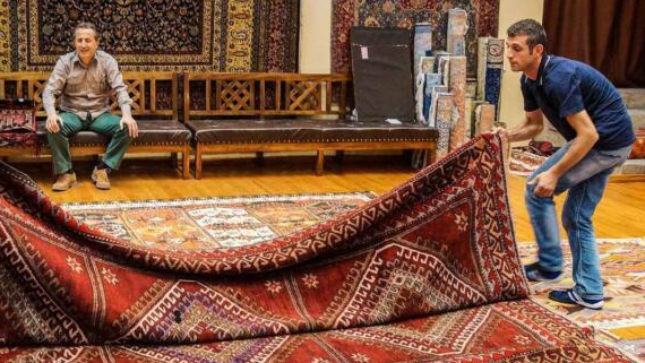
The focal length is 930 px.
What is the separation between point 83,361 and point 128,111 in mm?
3799

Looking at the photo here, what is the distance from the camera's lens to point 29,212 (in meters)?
3.39

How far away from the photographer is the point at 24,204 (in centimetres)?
339

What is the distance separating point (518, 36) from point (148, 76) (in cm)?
403

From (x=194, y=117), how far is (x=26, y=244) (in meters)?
4.58

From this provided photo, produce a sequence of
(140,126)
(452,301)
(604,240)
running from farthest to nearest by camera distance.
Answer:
1. (140,126)
2. (604,240)
3. (452,301)

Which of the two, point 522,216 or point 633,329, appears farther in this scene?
point 522,216

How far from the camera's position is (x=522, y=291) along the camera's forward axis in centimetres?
412

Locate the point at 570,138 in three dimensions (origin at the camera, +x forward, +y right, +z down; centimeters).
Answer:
(437, 113, -19)

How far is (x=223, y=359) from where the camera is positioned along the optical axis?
3.31 meters

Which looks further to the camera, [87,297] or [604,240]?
[604,240]

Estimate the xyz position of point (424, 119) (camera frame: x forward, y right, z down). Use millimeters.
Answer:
(8014, 864, -525)

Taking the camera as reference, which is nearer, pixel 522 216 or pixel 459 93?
pixel 522 216

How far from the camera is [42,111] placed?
282 inches

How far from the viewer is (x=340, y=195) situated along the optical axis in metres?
6.80

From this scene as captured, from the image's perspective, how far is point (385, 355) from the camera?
344cm

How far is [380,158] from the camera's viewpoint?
8415 millimetres

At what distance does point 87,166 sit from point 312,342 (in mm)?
4380

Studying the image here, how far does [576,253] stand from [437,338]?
1.11m

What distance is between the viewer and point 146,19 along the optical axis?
748 centimetres

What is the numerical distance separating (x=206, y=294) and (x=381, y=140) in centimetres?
421

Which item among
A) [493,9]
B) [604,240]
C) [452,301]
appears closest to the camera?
[452,301]

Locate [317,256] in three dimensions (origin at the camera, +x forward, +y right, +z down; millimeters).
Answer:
(3801, -22, 307)
